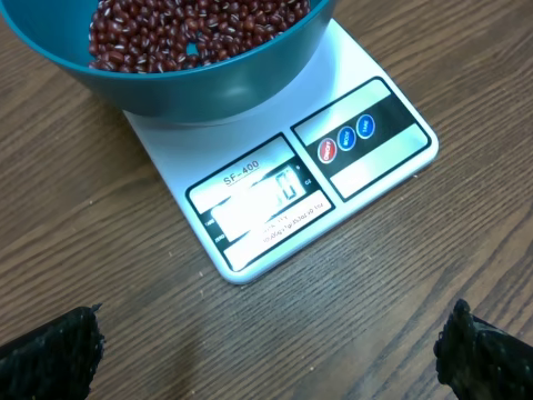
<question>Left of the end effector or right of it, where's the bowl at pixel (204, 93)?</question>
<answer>left</answer>
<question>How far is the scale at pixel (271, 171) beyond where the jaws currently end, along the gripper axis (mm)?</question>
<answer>125 mm</answer>
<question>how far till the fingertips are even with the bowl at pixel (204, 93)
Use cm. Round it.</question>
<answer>9 cm</answer>
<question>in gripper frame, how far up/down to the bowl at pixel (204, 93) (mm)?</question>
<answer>46 mm up</answer>
